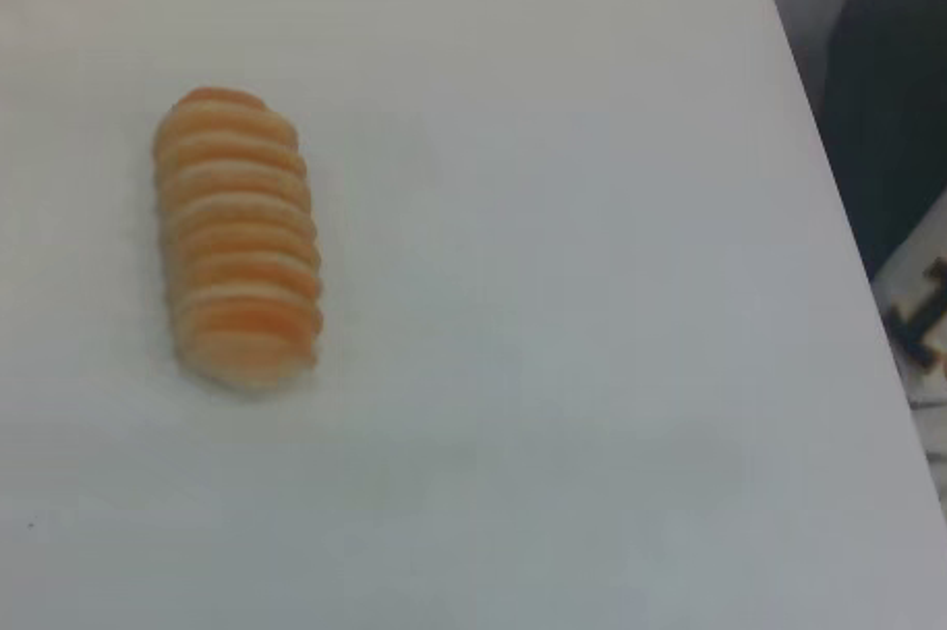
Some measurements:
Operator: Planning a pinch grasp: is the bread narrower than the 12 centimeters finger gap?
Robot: yep
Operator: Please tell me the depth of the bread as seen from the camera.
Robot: 49.2 centimeters
